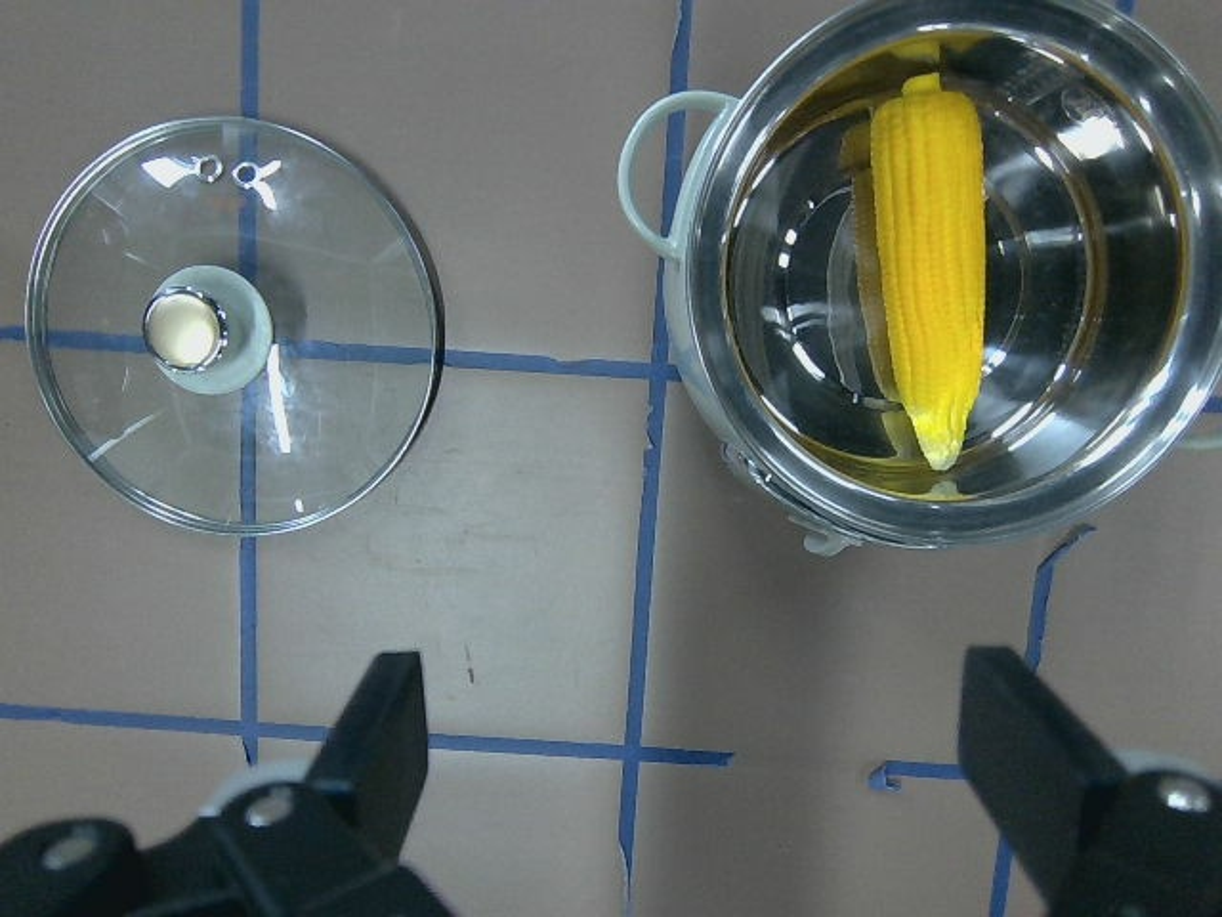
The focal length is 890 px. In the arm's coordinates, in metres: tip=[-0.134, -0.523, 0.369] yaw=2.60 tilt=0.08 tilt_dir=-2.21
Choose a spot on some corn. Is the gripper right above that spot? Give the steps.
Corn: pixel (927, 148)
Going straight down, the gripper lands at: (656, 444)
Gap right in the picture ≈ 0.124 m
Gap up in the picture ≈ 0.145 m
Picture right, in the arm's axes = (cos(yaw), sin(yaw)) = (cos(2.60), sin(2.60)) = (-0.857, 0.516)
Picture up, in the arm's axes = (-sin(yaw), cos(yaw)) = (-0.516, -0.857)
Move = gap right × picture right + gap up × picture up = 0.124 × (-0.857, 0.516) + 0.145 × (-0.516, -0.857) = (-0.181, -0.060) m
Target = tip + move = (-0.134, -0.523) + (-0.181, -0.060) = (-0.315, -0.583) m
Distance to move = √((-0.181)² + (-0.060)²) = 0.191 m
Lined up (within 0.02 m)? 0.191 ≥ 0.02, so no
